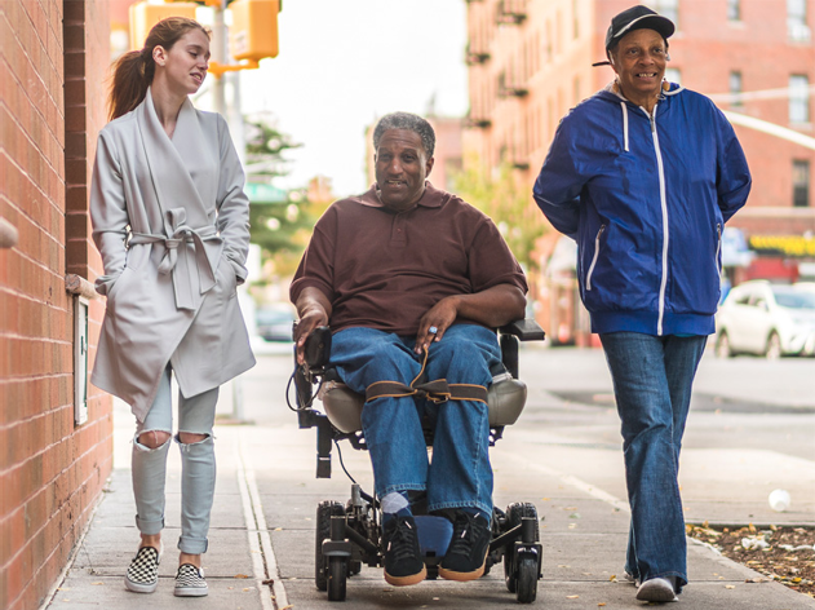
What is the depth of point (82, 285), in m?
5.312
